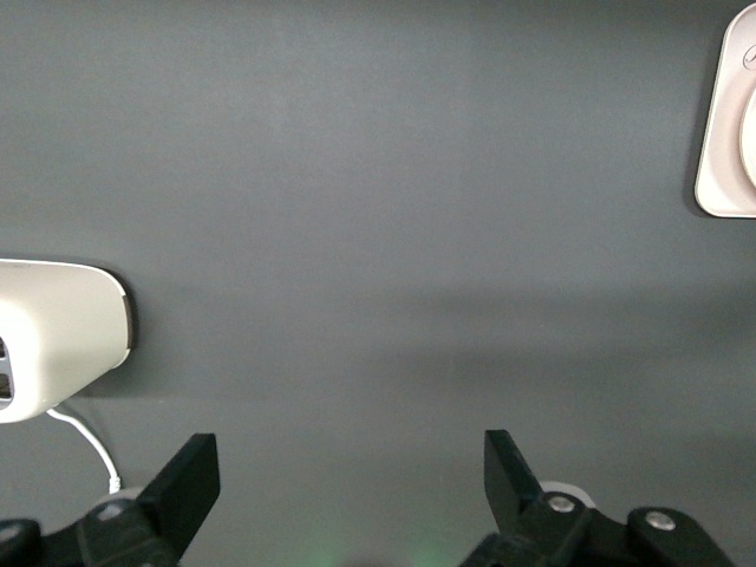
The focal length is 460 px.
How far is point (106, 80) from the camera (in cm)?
51.5
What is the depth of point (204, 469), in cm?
14.2
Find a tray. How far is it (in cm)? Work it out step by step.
Position in the image: (722, 177)
Endpoints: (725, 31), (725, 216)
Span in pixels = 216 - 31 = 185 px
Physical span ≈ 19.8 cm
Depth = focal length * physical span / span in pixels = 460 * 19.8 / 185 = 49.2 cm
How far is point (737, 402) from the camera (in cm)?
58.6
